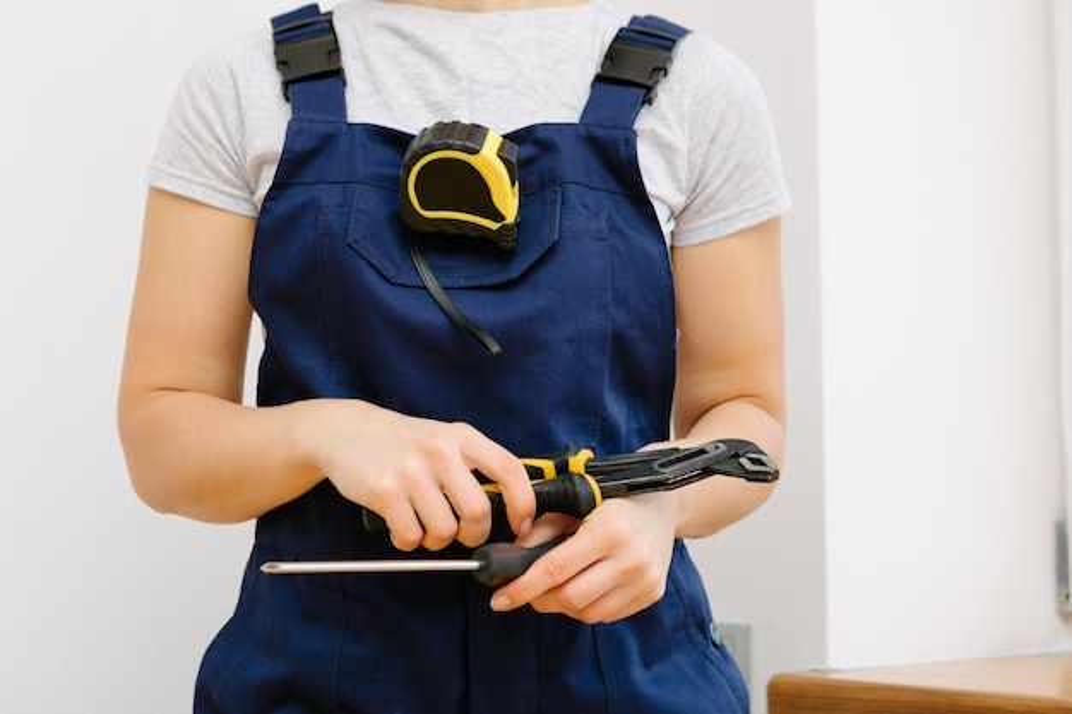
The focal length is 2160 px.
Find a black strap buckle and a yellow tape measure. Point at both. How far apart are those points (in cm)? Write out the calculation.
Black strap buckle: at (307, 52), depth ~ 153.1 cm
Yellow tape measure: at (461, 182), depth ~ 142.3 cm
Difference in the image plane ~ 15.1 cm
Depth difference = 153.1 - 142.3 = 10.8 cm
Total distance = sqrt(difference in the image plane**2 + depth difference**2) = sqrt(15.1**2 + 10.8**2) = 18.6 cm
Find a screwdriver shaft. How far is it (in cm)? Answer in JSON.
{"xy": [367, 565], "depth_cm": 127.2}
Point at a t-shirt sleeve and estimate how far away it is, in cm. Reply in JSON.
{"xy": [728, 153], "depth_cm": 156.5}
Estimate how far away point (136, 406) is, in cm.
150.5
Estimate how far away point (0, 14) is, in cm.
181.5
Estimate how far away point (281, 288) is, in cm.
148.3
